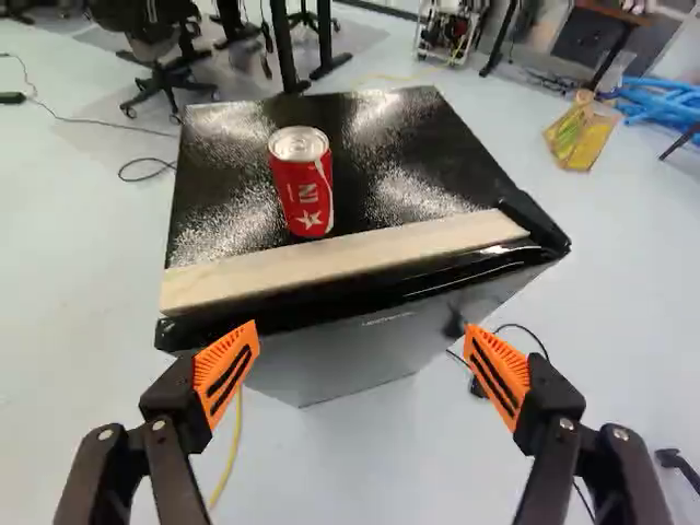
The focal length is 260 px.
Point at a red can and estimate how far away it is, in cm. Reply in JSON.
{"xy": [300, 148], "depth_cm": 24.0}
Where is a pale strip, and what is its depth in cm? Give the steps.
Position in the image: (266, 272)
Opposite edges: (161, 293), (509, 219)
Span in the image = √((509 - 161)² + (293 - 219)²) = 356 px
Real span ≈ 41.7 cm
Distance = focal length · real span / span in the image = 260 · 41.7 / 356 = 30.5 cm
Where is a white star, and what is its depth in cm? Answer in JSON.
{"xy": [310, 219], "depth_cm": 29.3}
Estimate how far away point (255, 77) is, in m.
2.14
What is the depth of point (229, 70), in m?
2.18
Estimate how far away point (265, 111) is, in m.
0.45
